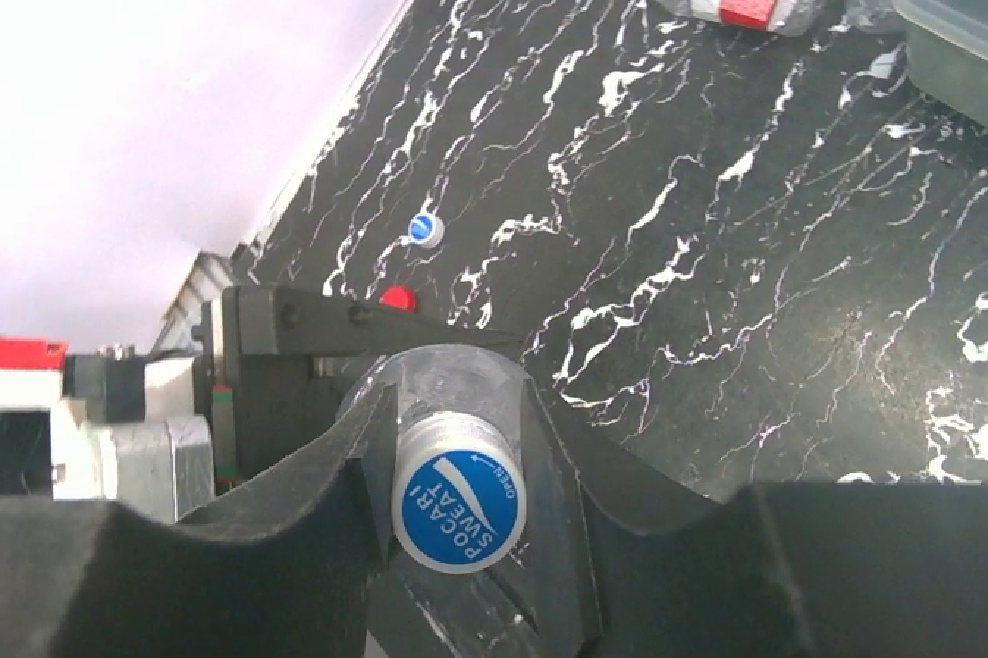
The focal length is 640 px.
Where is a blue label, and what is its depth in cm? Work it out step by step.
Pixel: (461, 497)
Endpoints: (402, 508), (517, 508)
Apparent size = 517 − 402 = 115 px
Real size ≈ 2.3 cm
Distance = focal length × real size ÷ apparent size = 640 × 2.3 ÷ 115 = 12.8 cm
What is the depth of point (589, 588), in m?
0.073
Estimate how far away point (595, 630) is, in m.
0.070
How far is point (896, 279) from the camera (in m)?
0.410
